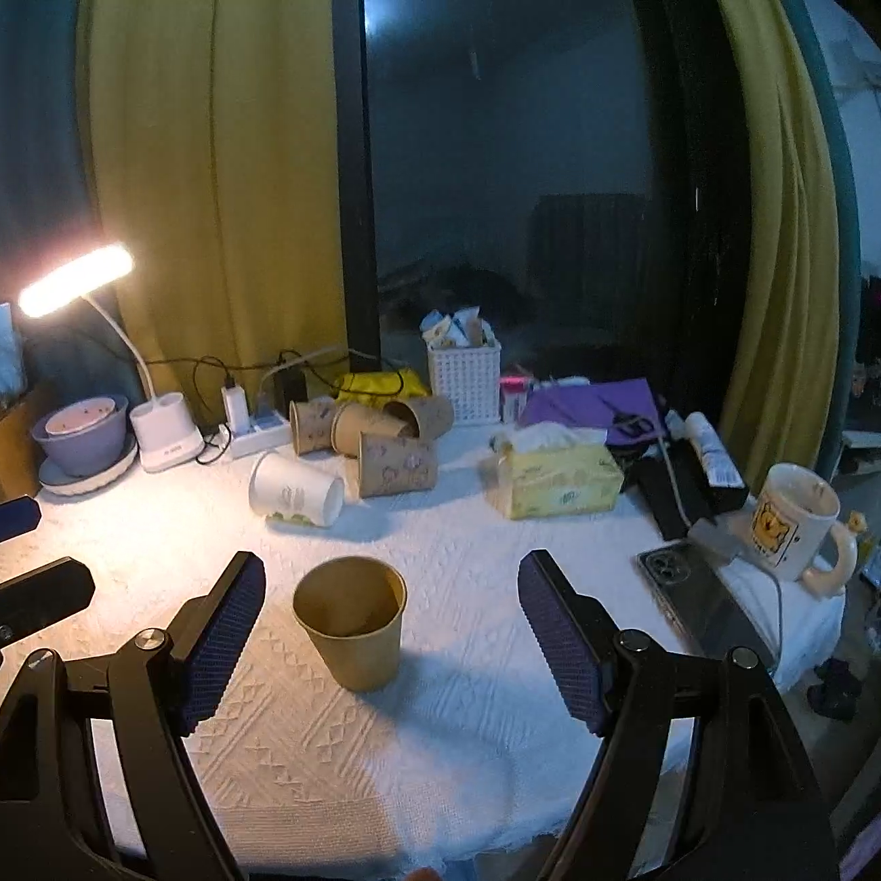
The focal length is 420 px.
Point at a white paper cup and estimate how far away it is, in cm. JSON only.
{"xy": [296, 499], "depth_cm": 39.4}
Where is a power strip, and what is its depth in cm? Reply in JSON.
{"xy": [254, 433], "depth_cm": 56.5}
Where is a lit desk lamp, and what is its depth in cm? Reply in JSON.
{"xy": [78, 280], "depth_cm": 33.6}
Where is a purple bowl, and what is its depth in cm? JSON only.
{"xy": [85, 433], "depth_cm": 44.3}
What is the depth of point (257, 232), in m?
0.486
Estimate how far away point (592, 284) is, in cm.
86.9
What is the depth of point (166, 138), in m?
0.383
